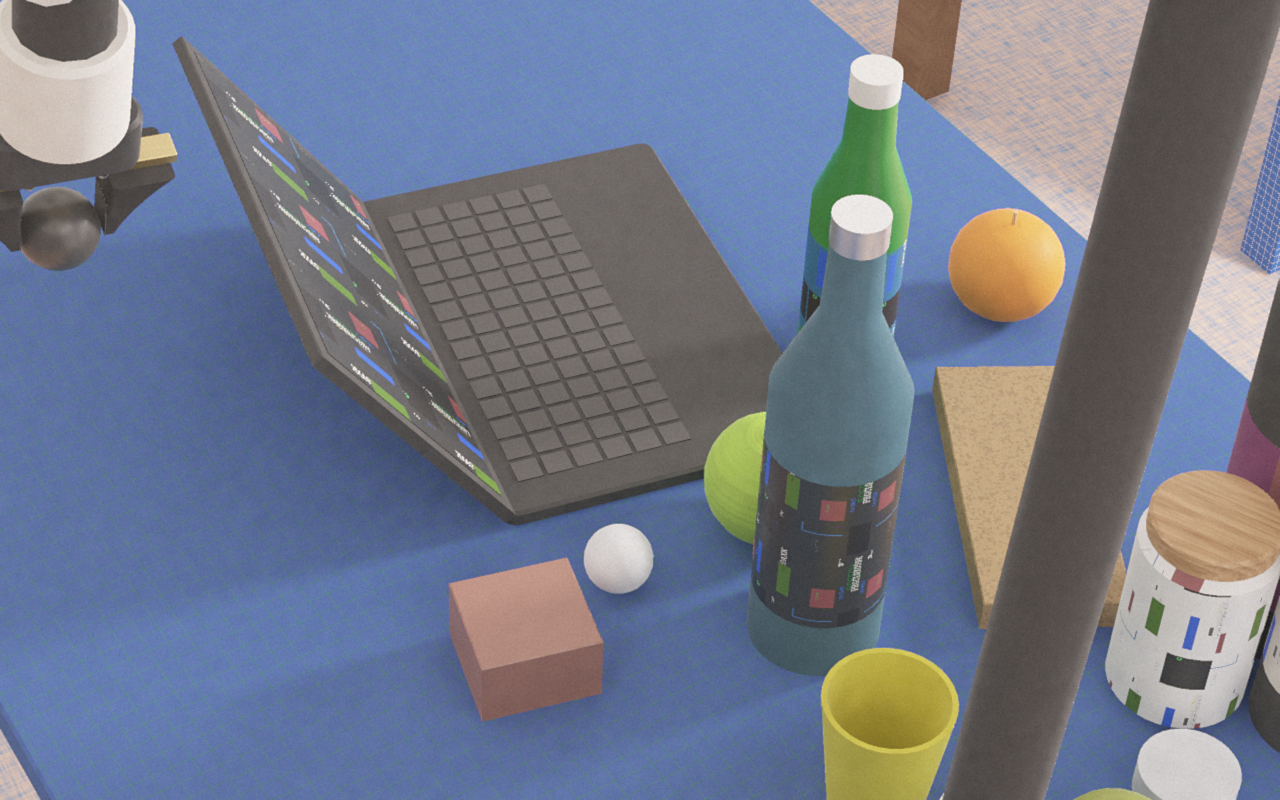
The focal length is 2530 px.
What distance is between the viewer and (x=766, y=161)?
1.761m

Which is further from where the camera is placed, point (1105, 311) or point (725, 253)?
point (725, 253)

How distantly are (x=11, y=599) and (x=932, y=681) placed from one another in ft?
1.726

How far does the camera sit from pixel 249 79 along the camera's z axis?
1811 millimetres

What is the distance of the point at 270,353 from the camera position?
159.9 centimetres

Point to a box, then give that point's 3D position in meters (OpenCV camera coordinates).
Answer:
(525, 639), at (-0.062, 0.130, 1.373)

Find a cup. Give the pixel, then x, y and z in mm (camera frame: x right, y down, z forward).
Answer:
(885, 717), at (130, 168, 1340)

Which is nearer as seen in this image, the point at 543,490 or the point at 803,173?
the point at 543,490

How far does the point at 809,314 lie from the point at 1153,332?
630mm

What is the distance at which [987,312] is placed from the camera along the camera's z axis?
1.619m

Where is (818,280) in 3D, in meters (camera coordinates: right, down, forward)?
(0.108, -0.072, 1.532)

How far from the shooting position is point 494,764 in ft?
4.478

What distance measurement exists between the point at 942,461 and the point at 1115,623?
188mm

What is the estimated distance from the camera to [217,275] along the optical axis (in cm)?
165.3

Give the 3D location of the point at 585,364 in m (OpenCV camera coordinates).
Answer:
(-0.034, -0.022, 1.584)

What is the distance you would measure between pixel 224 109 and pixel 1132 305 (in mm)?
752

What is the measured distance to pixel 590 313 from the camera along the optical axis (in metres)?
1.619

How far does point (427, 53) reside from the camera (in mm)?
1841

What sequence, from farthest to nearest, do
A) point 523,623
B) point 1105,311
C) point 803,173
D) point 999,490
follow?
point 803,173 → point 999,490 → point 523,623 → point 1105,311
